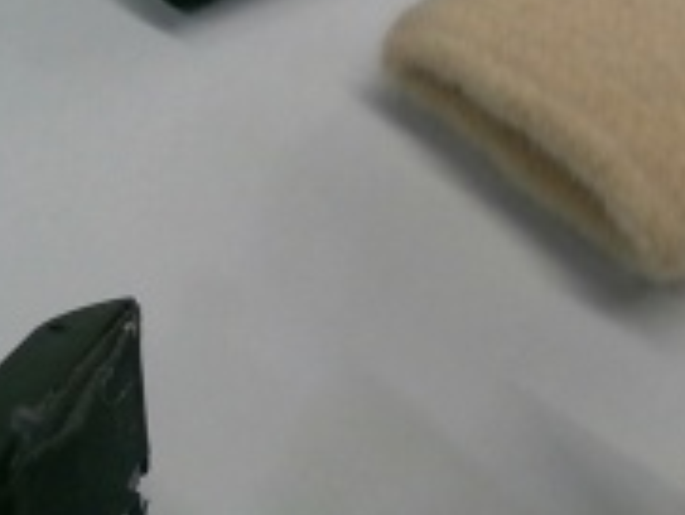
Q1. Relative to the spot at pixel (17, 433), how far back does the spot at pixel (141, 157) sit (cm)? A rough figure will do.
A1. 9 centimetres

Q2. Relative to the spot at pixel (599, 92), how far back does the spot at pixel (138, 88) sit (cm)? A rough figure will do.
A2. 4 centimetres

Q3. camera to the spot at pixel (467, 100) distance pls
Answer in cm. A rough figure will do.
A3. 15 centimetres

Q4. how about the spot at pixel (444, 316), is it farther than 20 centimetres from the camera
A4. No

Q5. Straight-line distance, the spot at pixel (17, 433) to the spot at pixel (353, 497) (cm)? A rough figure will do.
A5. 7 centimetres

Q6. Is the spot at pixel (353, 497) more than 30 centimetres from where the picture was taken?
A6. No

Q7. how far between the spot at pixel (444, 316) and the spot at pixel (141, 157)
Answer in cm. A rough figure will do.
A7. 7 centimetres

